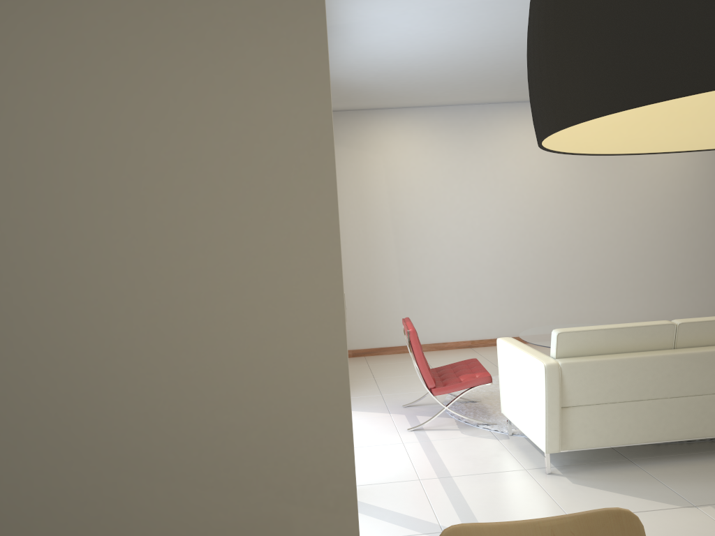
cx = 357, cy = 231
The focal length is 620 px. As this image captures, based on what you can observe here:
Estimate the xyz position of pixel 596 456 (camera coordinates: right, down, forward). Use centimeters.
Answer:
(161, 152, 416)

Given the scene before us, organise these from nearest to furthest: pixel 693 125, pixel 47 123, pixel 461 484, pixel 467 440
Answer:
pixel 693 125 < pixel 47 123 < pixel 461 484 < pixel 467 440

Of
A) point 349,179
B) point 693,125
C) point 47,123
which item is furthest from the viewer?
point 349,179

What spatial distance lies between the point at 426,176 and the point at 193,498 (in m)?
6.35

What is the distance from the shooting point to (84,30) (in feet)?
6.83

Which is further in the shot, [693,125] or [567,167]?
[567,167]

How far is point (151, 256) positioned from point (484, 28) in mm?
3799

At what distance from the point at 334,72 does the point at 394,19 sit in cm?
150

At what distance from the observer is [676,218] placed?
328 inches

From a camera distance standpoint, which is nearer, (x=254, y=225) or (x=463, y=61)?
(x=254, y=225)

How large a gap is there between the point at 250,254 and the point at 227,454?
69 centimetres

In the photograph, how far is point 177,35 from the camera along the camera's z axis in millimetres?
2105

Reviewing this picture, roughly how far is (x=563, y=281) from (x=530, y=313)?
2.02 feet

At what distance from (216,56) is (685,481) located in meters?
3.58

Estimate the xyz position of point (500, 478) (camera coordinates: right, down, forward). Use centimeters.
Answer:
(91, 156, 391)

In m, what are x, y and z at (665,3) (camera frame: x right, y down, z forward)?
(0.24, -0.18, 0.48)

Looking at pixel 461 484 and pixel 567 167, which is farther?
pixel 567 167

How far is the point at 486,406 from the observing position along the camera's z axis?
5436 mm

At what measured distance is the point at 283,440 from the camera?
2.12 metres

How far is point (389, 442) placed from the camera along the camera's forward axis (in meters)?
4.69

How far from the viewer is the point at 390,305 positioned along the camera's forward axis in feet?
26.3

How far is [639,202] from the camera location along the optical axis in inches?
326

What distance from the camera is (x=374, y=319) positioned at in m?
8.00
